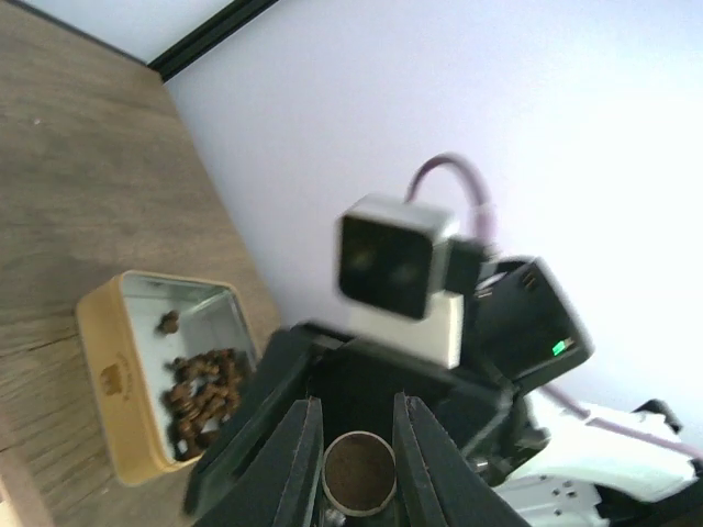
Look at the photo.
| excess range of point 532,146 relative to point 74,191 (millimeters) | 226 |
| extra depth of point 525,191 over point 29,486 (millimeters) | 416 |
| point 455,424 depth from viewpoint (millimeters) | 149 |
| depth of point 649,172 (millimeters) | 650 |
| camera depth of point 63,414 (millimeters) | 343 |
